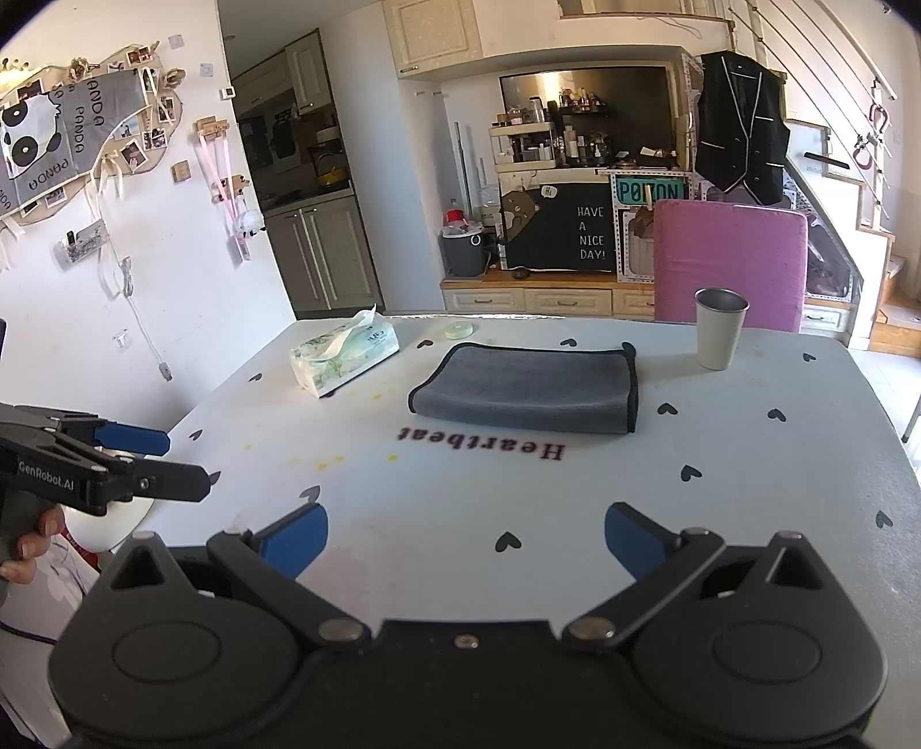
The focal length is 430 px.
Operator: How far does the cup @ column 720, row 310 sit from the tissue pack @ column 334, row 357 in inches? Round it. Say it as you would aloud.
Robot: twenty-three inches
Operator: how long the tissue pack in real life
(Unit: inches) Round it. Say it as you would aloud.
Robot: seven inches
